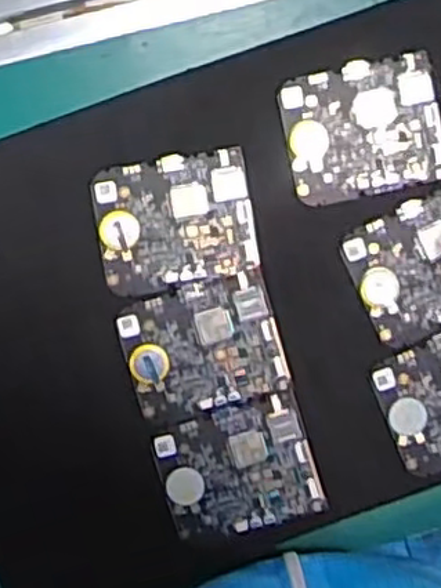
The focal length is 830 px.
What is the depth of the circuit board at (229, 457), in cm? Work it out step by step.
Opposite edges: (164, 491), (309, 448)
Physical span ≈ 7.9 cm
Span in pixels = √((309 − 164)² + (491 − 448)²) = 151 px
Distance from the camera = focal length × physical span / span in pixels = 830 × 7.9 / 151 = 43.4 cm
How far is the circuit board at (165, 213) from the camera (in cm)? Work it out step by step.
Opposite edges: (97, 236), (252, 208)
Physical span ≈ 8.0 cm
Span in pixels = √((252 − 97)² + (236 − 208)²) = 158 px
Distance from the camera = focal length × physical span / span in pixels = 830 × 8.0 / 158 = 42.0 cm
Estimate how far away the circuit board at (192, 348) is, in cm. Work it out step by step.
Opposite edges: (128, 369), (276, 325)
Physical span ≈ 7.9 cm
Span in pixels = √((276 − 128)² + (369 − 325)²) = 154 px
Distance from the camera = focal length × physical span / span in pixels = 830 × 7.9 / 154 = 42.6 cm
